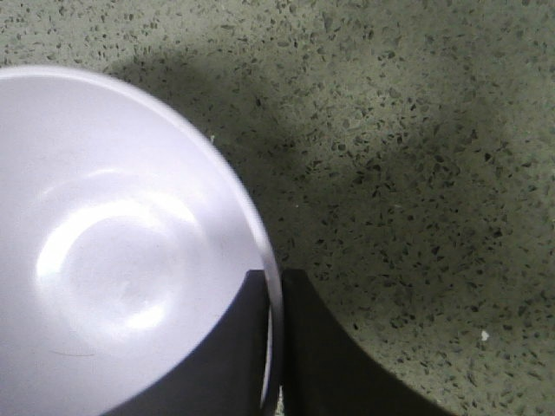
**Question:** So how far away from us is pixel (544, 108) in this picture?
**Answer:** About 15.1 centimeters.

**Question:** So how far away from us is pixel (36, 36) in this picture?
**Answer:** About 19.1 centimeters.

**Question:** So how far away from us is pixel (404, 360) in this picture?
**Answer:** About 15.6 centimeters.

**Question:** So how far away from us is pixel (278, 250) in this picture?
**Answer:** About 16.6 centimeters.

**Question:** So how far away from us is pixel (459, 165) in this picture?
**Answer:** About 15.5 centimeters.

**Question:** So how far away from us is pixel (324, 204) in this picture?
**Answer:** About 16.3 centimeters.

